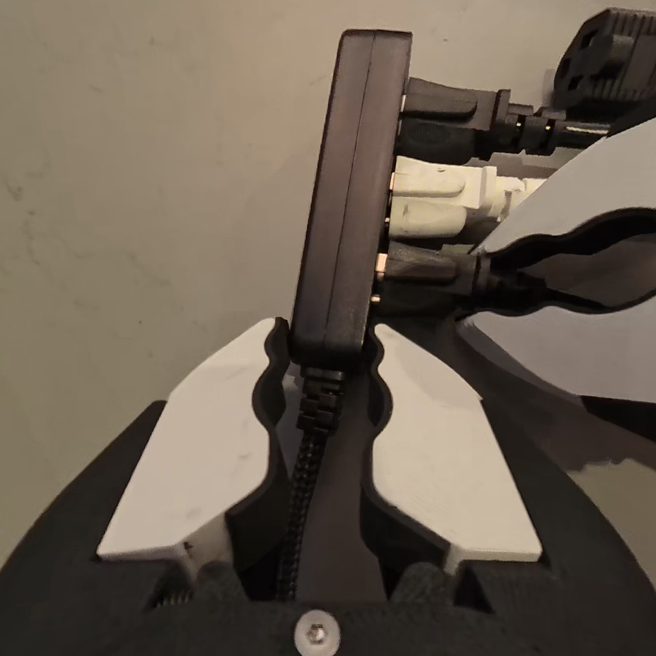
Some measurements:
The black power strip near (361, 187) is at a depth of 13.1 centimeters.
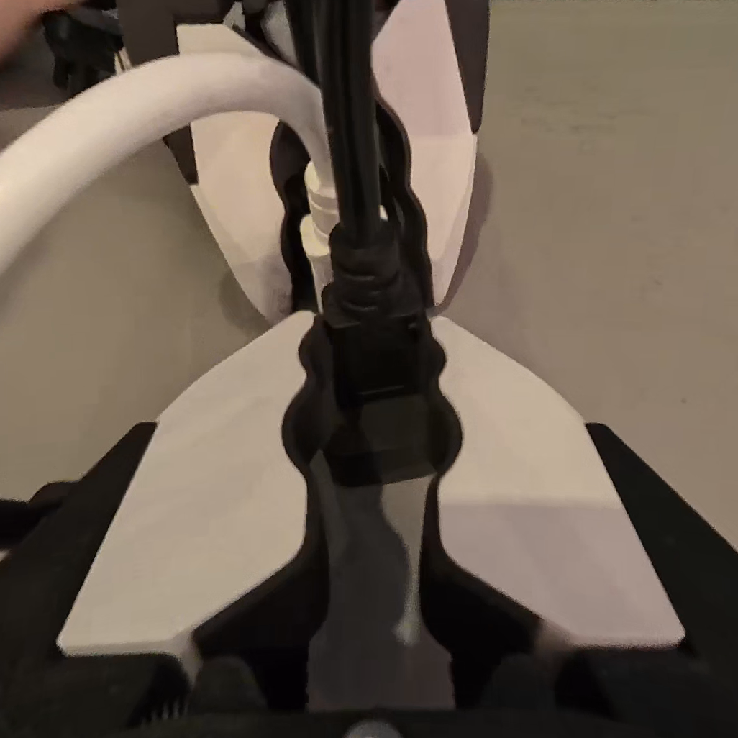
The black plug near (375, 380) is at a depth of 13.0 centimeters.
